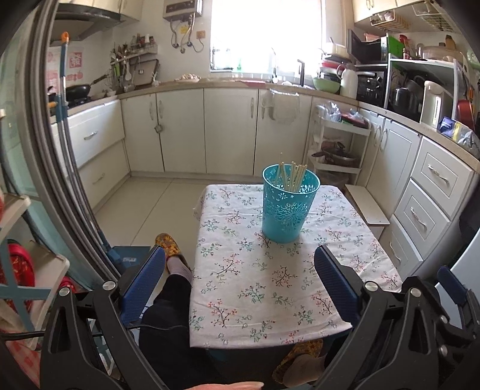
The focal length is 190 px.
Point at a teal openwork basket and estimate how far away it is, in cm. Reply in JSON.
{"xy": [285, 210], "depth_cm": 37.1}
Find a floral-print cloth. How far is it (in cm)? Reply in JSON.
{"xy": [259, 291], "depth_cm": 32.4}
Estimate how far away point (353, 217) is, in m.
0.510
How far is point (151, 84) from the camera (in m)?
1.348
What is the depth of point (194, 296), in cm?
30.5
